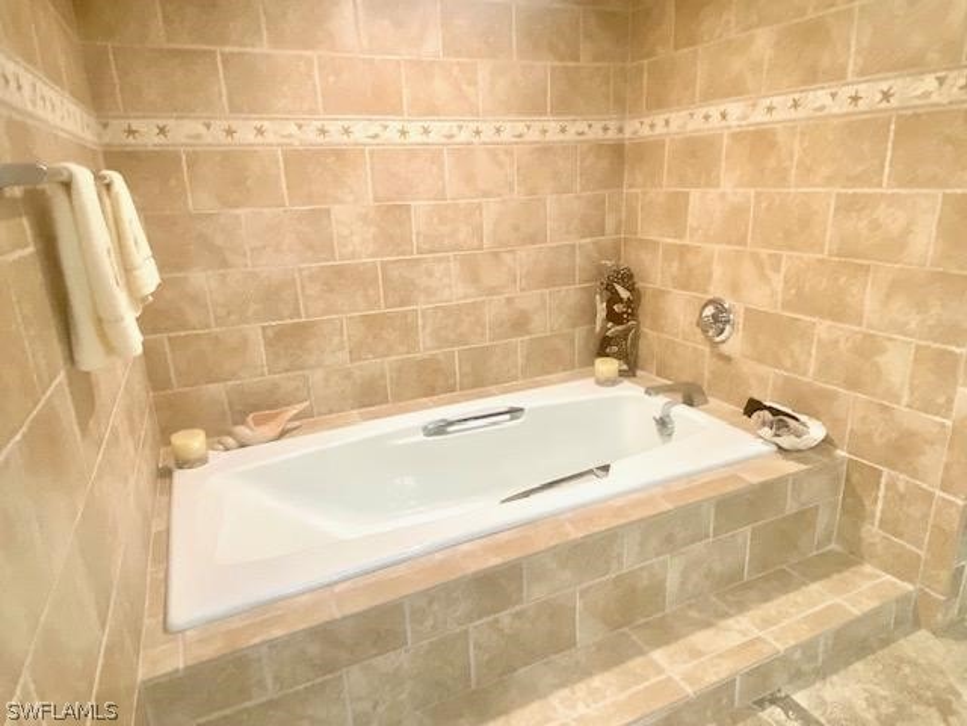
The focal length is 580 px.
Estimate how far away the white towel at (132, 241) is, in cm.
104.6
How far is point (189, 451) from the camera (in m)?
1.771
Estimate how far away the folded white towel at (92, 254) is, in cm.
88.8
